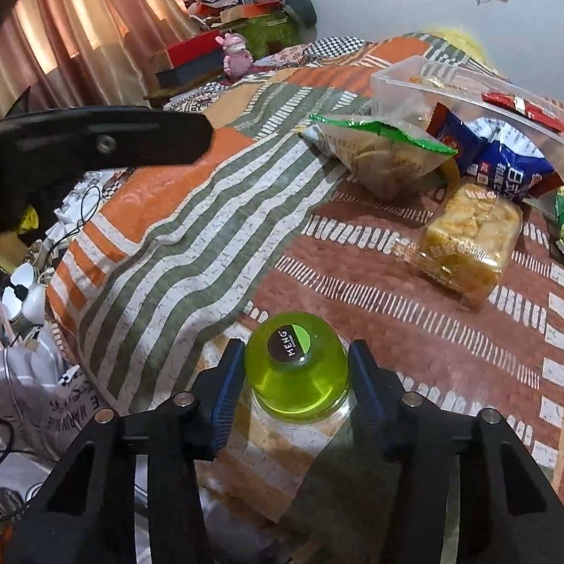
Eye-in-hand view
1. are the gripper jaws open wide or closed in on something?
Closed in on something
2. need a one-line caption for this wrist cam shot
A black gripper reaches around a round green container on a patterned cloth, with packaged snacks nearby.
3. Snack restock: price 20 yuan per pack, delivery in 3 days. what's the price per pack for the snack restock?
The price is 20 yuan per pack.
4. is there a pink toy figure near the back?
Yes, there is
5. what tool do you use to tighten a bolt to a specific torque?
A torque wrench
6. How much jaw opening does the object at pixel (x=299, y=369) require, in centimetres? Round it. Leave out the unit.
4
